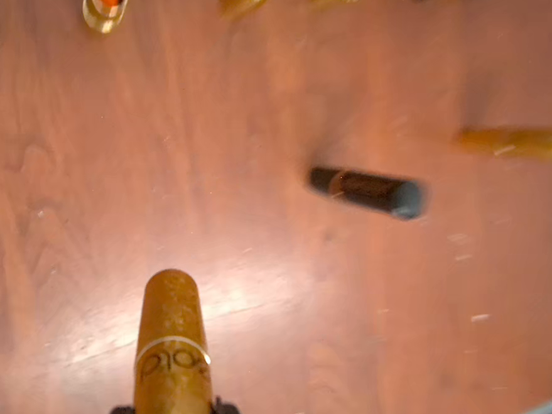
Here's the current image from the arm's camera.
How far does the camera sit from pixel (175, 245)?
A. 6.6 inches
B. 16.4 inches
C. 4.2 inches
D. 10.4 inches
D. 10.4 inches
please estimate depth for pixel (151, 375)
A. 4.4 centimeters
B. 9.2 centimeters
B. 9.2 centimeters
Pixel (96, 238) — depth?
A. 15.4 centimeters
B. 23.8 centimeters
B. 23.8 centimeters
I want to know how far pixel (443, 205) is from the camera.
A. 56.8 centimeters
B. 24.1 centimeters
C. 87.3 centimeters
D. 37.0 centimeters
D. 37.0 centimeters
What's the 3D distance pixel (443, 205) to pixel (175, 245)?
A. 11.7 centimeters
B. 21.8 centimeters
B. 21.8 centimeters
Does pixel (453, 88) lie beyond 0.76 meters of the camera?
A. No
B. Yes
A. No
